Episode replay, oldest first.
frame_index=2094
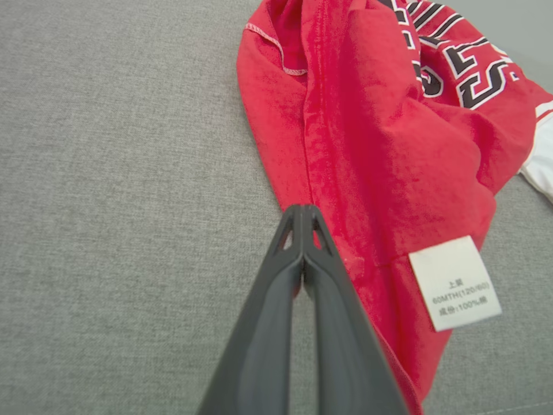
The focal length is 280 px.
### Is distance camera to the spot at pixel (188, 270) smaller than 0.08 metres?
no

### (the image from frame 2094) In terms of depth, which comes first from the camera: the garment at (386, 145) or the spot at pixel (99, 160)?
the garment at (386, 145)

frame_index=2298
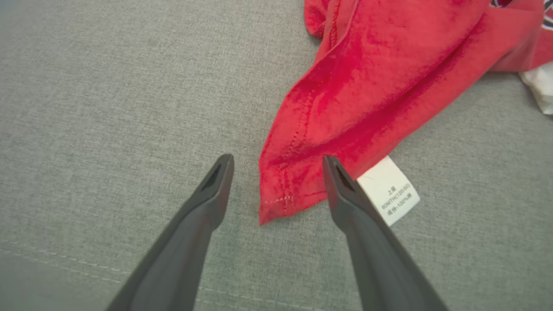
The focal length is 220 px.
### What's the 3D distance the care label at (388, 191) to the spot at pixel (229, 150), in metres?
0.095 metres

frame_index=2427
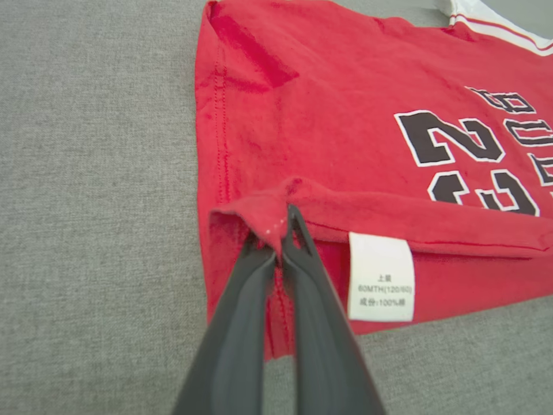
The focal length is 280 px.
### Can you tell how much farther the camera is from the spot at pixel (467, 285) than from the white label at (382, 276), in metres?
0.038 metres

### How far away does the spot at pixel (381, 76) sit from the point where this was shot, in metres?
0.214 metres

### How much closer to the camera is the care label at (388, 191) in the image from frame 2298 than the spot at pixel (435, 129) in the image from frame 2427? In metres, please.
0.073 metres

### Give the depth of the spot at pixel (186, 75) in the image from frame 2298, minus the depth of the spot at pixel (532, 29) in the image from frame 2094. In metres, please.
-0.540 metres

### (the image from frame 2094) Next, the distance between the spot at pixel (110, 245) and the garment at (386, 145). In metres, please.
0.136 metres

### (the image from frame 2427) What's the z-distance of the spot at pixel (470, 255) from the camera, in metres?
0.155 metres

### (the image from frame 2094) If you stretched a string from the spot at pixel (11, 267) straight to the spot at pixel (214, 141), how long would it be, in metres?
0.110 metres

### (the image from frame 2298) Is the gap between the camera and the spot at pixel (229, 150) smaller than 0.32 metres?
yes

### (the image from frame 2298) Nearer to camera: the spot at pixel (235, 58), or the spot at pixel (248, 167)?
the spot at pixel (248, 167)

